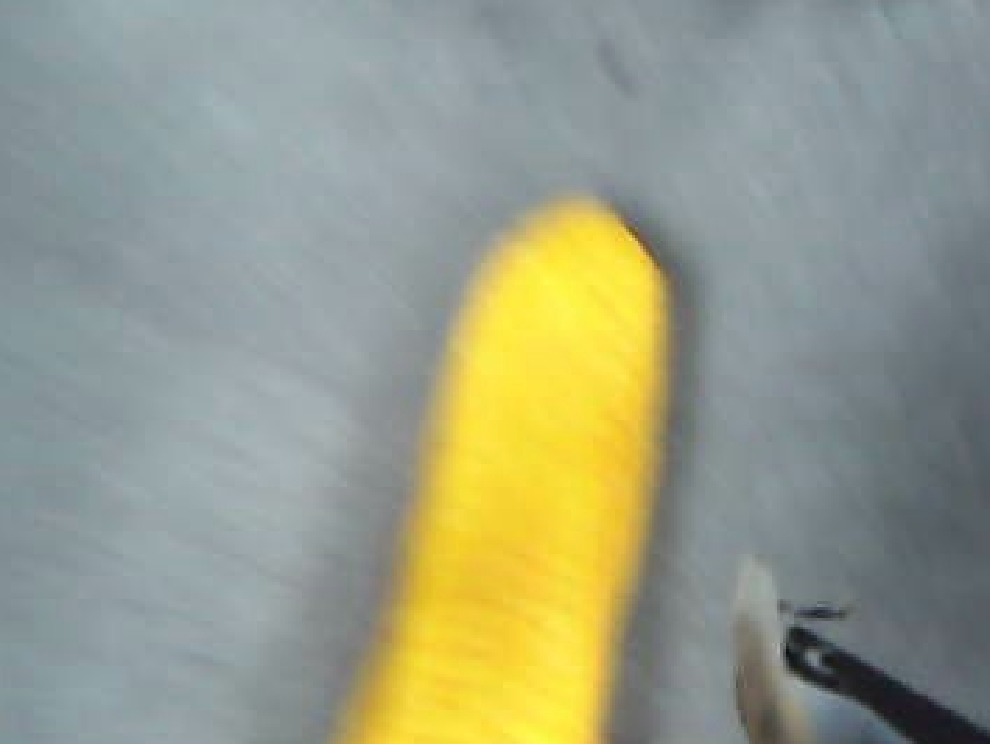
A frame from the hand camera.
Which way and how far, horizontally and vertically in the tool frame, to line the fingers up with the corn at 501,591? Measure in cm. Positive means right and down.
[2.2, 3.2]
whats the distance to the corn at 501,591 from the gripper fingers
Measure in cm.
7.5
